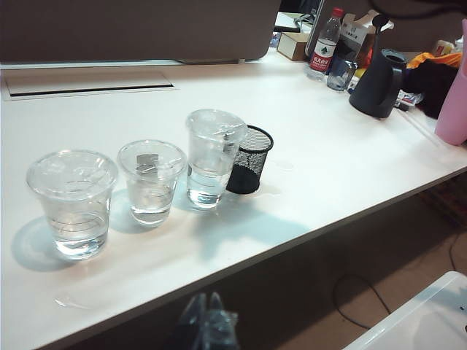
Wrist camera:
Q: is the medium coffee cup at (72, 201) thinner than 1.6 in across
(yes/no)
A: No
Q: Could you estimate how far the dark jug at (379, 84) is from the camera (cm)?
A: Around 99.9 cm
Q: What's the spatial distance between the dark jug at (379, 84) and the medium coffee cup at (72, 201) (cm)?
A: Around 92.6 cm
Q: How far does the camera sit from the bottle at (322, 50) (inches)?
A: Around 45.7 in
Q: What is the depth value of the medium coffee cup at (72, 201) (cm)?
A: Around 36.7 cm
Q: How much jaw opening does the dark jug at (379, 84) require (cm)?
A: Around 11.7 cm
